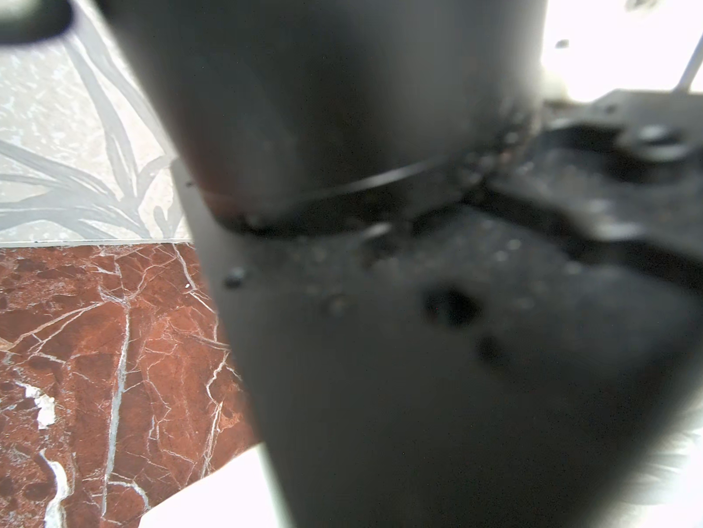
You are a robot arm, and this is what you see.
### whether the spot at pixel (99, 296) is farther from the viewer than the spot at pixel (166, 210)
[1] Yes [2] No
[2]

### whether the spot at pixel (100, 250) is farther from the viewer than the spot at pixel (186, 431)
[1] Yes [2] No
[1]

### whether the spot at pixel (183, 371) is farther from the viewer than the spot at pixel (131, 136)
[1] No [2] Yes
[1]

### Compute the depth of the spot at pixel (52, 498) in camera coordinates.
[1] 135mm [2] 248mm [3] 74mm [4] 40mm
[2]

### How far is the spot at pixel (99, 296) to the spot at pixel (183, 371)?
[1] 145mm [2] 68mm
[1]

### Estimate the real-world distance between the spot at pixel (166, 210) and the spot at pixel (186, 431).
[1] 45mm [2] 187mm [3] 92mm [4] 384mm
[4]

